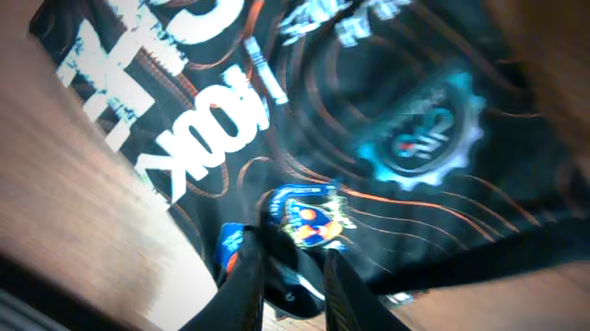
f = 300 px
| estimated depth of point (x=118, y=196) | 19.9 centimetres. |
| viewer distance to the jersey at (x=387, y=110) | 14.4 centimetres. |
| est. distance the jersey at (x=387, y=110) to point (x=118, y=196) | 17.8 centimetres. |
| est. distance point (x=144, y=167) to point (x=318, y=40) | 12.6 centimetres. |
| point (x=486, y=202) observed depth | 15.0 centimetres. |
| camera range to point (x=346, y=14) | 13.5 centimetres. |
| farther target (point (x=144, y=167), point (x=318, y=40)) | Point (x=144, y=167). |
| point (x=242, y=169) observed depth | 16.7 centimetres. |
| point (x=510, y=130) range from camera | 14.2 centimetres. |
